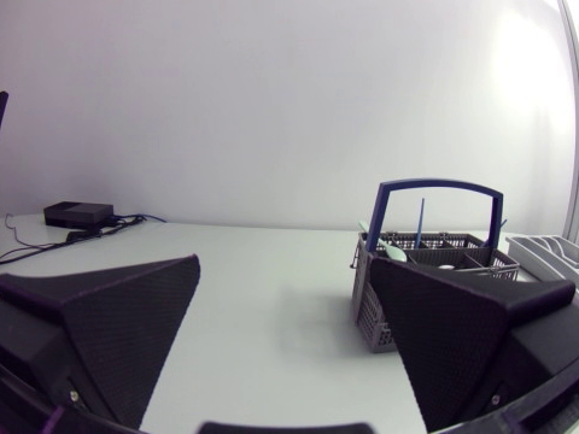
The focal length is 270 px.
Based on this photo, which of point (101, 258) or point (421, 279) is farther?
point (101, 258)

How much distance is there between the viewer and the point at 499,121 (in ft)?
2.421

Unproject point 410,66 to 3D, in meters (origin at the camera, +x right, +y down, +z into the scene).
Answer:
(0.377, -0.454, 0.689)

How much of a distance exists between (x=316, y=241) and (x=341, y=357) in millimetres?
419

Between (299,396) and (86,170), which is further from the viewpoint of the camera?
(86,170)

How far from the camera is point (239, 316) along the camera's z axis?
1.264 feet

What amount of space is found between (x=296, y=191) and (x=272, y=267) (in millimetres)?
299

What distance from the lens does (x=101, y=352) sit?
47mm

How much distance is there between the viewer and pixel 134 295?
0.062m

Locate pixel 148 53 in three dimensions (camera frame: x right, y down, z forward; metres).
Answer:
(-0.436, -0.497, 0.652)

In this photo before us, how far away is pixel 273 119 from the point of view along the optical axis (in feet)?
2.401

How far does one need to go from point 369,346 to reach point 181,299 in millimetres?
305

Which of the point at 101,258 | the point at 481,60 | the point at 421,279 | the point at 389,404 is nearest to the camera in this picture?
the point at 421,279

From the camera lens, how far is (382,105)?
0.725m

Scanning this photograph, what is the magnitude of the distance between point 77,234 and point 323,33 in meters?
0.901

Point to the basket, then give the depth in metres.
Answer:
[373,316], 0.316 metres

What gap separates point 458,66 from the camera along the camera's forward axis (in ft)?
2.247

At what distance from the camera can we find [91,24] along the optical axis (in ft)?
1.943
